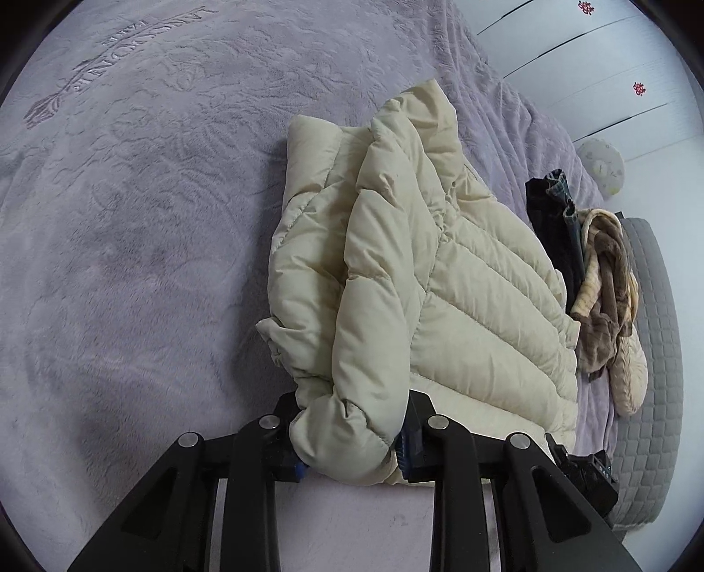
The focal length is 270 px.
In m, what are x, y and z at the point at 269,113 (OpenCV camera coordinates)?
(-0.064, -0.142, 0.163)

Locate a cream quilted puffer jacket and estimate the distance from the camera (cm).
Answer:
(409, 273), 10.6 cm

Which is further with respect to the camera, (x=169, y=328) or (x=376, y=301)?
(x=169, y=328)

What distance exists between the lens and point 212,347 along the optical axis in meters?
0.123

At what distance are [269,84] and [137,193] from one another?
143 millimetres

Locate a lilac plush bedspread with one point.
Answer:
[131,242]

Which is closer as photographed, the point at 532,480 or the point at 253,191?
the point at 532,480

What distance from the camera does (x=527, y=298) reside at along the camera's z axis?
0.183 metres

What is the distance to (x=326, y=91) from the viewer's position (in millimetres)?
199

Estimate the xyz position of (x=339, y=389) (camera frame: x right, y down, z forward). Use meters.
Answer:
(-0.004, 0.026, 0.077)

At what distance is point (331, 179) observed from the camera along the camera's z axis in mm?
124

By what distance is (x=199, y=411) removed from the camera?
0.112 metres

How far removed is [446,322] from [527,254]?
0.115m

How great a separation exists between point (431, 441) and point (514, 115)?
0.881 meters

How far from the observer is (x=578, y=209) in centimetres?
66.1

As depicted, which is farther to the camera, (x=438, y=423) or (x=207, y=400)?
(x=207, y=400)

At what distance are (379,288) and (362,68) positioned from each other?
0.324 m

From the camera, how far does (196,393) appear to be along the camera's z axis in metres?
0.114

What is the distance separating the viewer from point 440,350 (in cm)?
14.7
